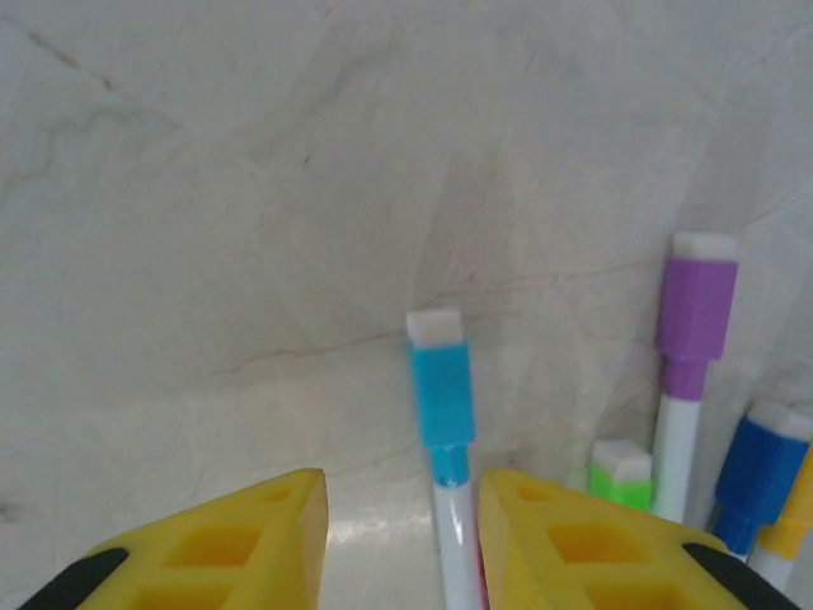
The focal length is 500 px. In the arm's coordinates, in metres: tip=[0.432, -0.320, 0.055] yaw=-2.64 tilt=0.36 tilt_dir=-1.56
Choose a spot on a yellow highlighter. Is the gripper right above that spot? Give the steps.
Yellow highlighter: at (780, 540)
Going straight down, the gripper lands at: (381, 434)
Gap right in the image ~ 0.107 m
Gap up in the image ~ -0.035 m
Image right, in the arm's axes = (cos(yaw), sin(yaw)) = (cos(-2.64), sin(-2.64)) = (-0.877, -0.481)
Image up, in the arm's axes = (-sin(yaw), cos(yaw)) = (0.481, -0.877)
Move = gap right * image right + gap up * image up = 0.107 * (-0.877, -0.481) + (-0.035) * (0.481, -0.877) = (-0.111, -0.021) m
Goal = tip + move = (0.432, -0.320) + (-0.111, -0.021) = (0.321, -0.341) m
Distance to move = sqrt((-0.111)**2 + (-0.021)**2) = 0.113 m
Lined up (within 0.02 m)? 0.113 >= 0.02, so no
